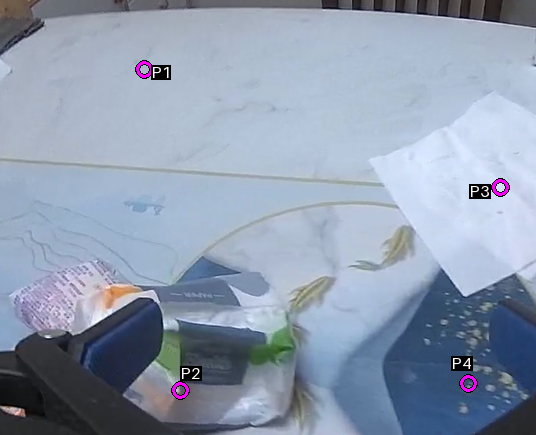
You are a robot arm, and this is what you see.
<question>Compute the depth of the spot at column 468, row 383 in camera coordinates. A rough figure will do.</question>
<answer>approx. 27 centimeters</answer>
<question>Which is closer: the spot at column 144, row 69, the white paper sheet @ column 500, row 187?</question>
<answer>the white paper sheet @ column 500, row 187</answer>
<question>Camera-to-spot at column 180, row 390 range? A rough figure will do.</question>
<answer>approx. 24 centimeters</answer>
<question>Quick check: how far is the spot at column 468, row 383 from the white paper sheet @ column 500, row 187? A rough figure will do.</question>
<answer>approx. 16 centimeters</answer>
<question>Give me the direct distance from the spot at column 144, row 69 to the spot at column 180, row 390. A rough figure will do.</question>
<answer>approx. 41 centimeters</answer>
